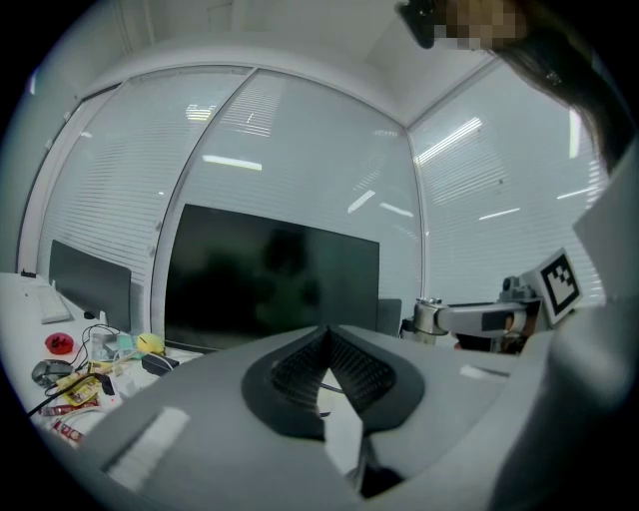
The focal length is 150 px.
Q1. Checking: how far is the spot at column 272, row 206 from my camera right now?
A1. About 55 centimeters

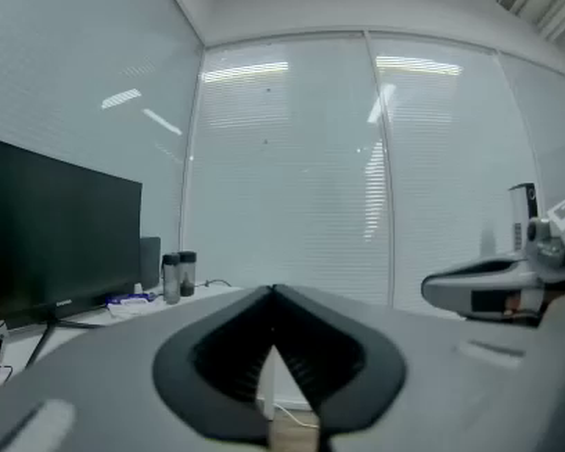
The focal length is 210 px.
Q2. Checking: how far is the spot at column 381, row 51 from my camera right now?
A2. About 101 centimeters

